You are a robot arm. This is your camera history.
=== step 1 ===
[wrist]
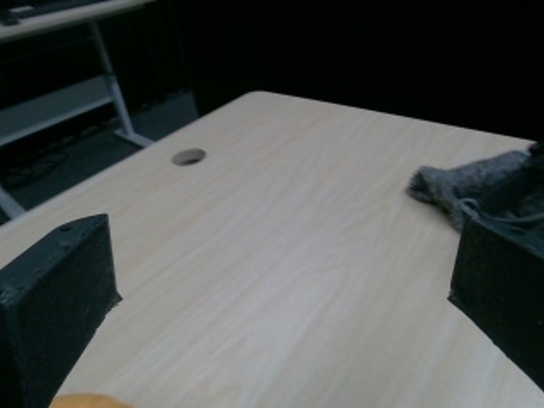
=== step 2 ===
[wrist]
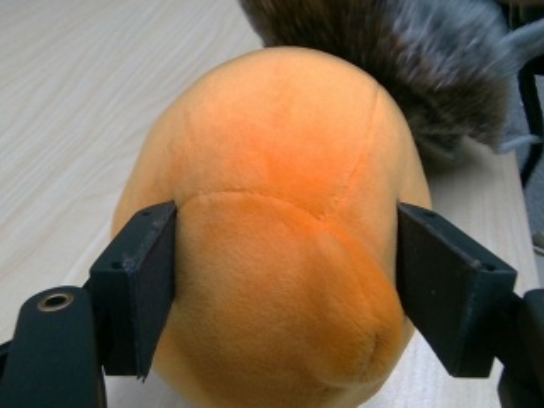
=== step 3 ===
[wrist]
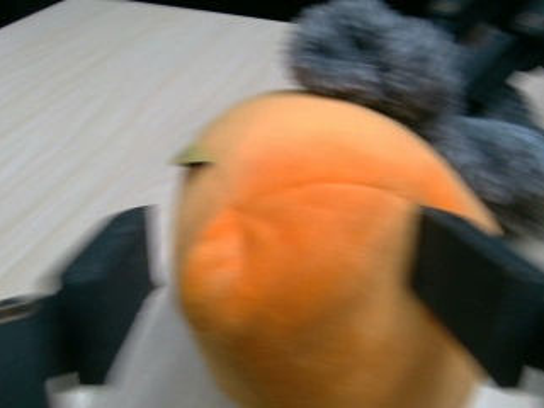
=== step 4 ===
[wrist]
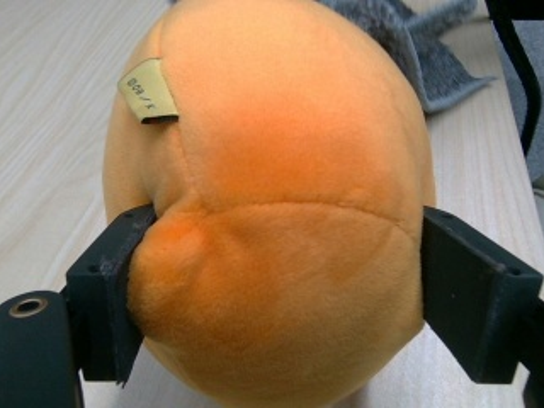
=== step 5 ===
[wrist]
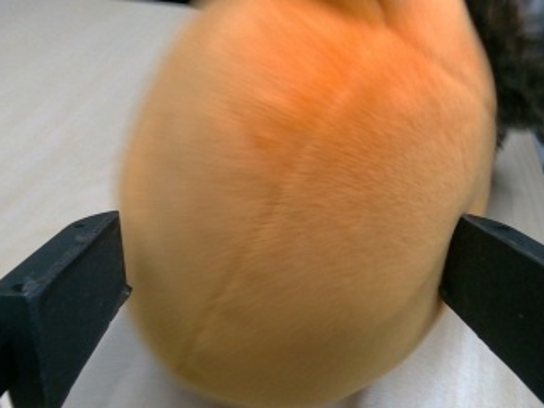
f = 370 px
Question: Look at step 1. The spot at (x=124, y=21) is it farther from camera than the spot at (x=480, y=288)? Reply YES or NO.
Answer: YES

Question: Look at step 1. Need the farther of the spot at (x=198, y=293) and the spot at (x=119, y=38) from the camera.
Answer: The spot at (x=119, y=38) is the farther one.

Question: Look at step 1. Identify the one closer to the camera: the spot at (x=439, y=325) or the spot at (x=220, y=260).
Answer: That would be the spot at (x=439, y=325).

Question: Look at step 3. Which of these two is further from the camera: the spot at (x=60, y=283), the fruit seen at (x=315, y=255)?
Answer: The fruit seen at (x=315, y=255) is the more distant one.

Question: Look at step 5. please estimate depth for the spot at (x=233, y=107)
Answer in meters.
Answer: Roughly 0.083 m from the viewpoint.

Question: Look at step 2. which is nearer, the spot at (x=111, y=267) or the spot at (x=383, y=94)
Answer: Looks like the spot at (x=111, y=267).

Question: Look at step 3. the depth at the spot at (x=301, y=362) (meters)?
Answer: About 0.096 m.

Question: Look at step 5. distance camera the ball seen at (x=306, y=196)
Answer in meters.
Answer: It's about 0.073 m away.

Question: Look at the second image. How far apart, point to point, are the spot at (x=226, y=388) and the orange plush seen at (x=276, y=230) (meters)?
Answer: Best guess: 0.040 m.

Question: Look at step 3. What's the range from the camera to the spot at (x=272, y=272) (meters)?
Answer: I'd say 0.092 m.

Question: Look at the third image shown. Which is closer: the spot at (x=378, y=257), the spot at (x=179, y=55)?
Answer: Looks like the spot at (x=378, y=257).

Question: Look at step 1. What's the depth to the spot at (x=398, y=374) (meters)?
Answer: Depth: 0.258 m.

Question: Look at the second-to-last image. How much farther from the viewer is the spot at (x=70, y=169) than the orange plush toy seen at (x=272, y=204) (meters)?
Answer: About 0.159 m.

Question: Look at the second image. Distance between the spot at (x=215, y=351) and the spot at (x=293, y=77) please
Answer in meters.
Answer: I'd say 0.068 m.

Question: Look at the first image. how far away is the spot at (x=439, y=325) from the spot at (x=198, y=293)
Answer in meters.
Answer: Straight line: 0.198 m.

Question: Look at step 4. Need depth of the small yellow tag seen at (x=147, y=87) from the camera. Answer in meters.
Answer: The small yellow tag seen at (x=147, y=87) sits about 0.075 m away.

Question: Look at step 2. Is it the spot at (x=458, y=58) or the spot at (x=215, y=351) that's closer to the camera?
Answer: The spot at (x=215, y=351) is nearer.

